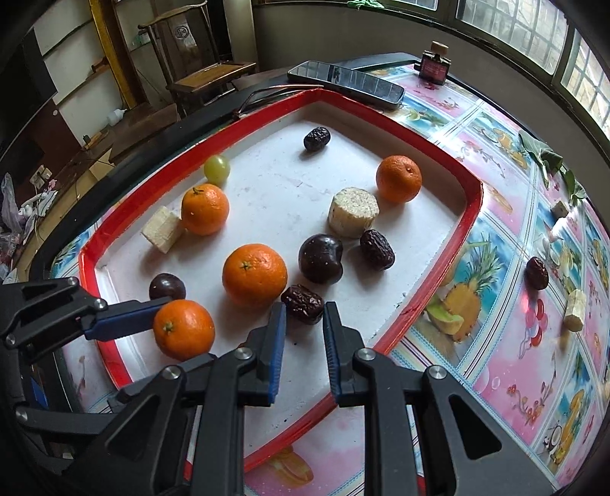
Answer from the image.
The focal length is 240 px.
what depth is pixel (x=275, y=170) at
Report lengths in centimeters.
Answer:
19.0
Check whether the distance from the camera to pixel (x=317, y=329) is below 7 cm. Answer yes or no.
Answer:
No
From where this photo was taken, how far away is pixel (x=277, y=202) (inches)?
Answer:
6.8
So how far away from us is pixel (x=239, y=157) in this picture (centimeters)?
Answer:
20.1
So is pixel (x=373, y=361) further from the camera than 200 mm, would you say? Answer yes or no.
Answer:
No
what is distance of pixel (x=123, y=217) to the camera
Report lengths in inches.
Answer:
6.1
